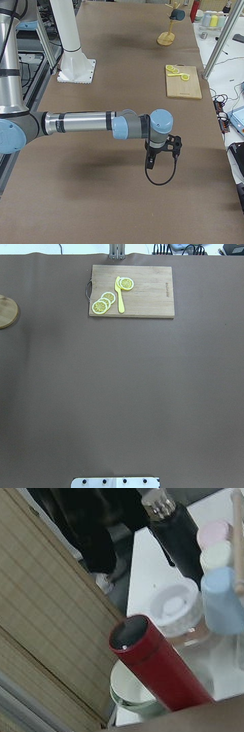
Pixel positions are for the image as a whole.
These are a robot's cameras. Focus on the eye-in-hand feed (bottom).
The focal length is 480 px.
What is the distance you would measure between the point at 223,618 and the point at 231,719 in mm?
193

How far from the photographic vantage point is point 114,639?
678 millimetres

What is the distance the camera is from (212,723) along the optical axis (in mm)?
636

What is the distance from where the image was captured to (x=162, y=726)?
686 mm

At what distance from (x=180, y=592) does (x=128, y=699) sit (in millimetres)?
238

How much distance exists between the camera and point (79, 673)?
1.56 meters

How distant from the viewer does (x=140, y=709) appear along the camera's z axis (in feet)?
2.74

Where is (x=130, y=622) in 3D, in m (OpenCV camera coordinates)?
(0.012, 0.018, 0.683)

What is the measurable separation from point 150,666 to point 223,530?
32.8 centimetres

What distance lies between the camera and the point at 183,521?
0.92 meters

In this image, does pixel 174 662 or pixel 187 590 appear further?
pixel 187 590

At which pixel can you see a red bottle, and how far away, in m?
[156, 663], 0.666 m

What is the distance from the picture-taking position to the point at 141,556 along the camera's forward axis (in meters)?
1.33

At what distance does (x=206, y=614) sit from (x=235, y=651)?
0.472ft

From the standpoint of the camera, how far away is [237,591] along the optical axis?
688mm

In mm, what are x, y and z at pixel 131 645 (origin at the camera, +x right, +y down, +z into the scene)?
(12, 49, 647)
